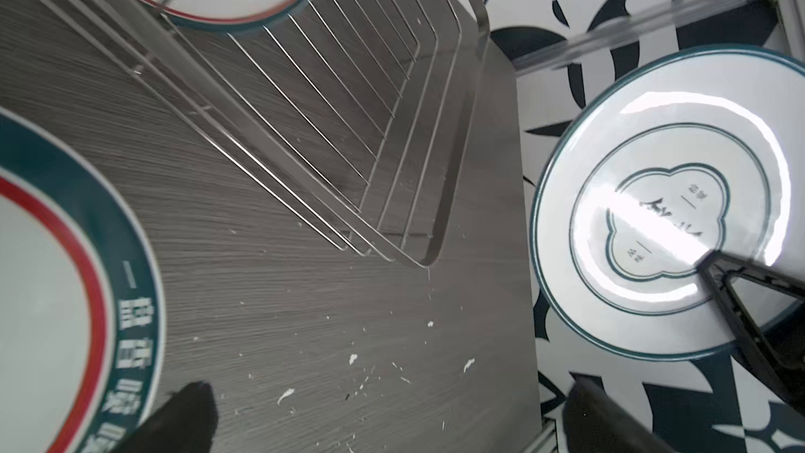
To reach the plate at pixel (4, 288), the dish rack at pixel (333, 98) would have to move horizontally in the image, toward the left.
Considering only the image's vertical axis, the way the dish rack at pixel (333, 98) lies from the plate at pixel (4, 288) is up.
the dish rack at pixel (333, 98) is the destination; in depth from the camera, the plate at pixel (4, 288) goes farther
